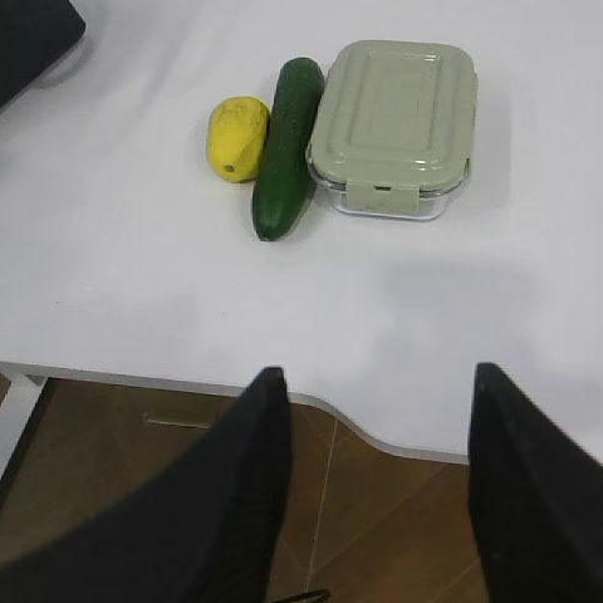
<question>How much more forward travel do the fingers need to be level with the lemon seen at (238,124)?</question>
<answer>34.0 centimeters.</answer>
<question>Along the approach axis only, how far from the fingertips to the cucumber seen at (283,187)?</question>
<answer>30.5 centimeters.</answer>
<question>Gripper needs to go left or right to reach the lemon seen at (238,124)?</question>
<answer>Left.</answer>
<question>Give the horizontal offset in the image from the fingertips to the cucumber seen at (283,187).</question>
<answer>Left by 5.7 centimeters.</answer>
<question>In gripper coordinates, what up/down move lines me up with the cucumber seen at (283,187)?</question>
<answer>Down by 4.3 centimeters.</answer>
